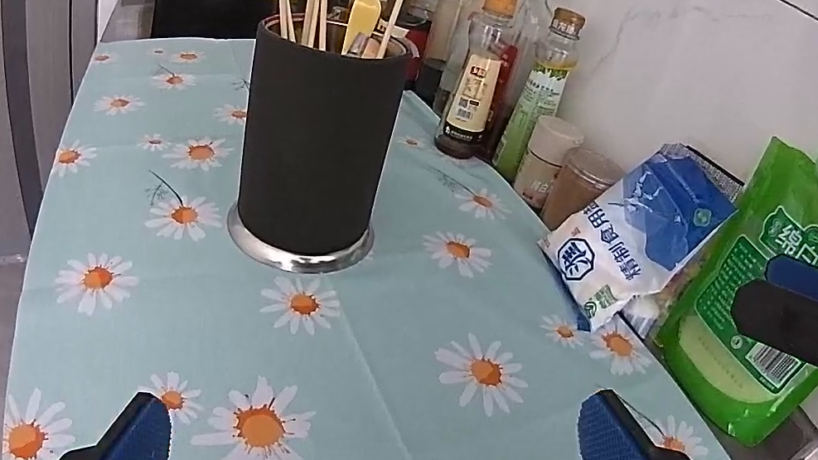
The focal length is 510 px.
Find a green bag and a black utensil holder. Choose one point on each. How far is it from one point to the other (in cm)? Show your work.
Green bag: at (791, 219), depth ≈ 28.9 cm
Black utensil holder: at (322, 113), depth ≈ 31.2 cm
Gap across the image ≈ 34.8 cm
Depth gap = 31.2 - 28.9 = 2.3 cm
Distance = √(gap across the image² + depth gap²) = √(34.8² + 2.3²) = 34.9 cm
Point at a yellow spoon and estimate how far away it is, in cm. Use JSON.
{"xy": [364, 16], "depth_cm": 28.1}
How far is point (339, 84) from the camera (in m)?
0.300
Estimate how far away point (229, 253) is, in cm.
37.7
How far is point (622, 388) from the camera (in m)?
0.352
